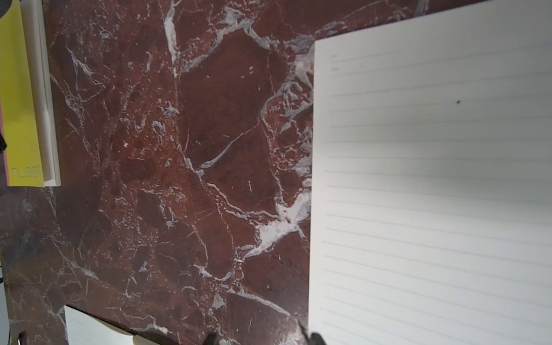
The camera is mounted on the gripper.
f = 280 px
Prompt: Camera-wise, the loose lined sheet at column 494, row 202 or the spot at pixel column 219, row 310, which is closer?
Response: loose lined sheet at column 494, row 202

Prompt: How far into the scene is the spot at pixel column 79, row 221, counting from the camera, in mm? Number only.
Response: 313

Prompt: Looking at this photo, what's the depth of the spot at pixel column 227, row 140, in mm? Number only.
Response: 203

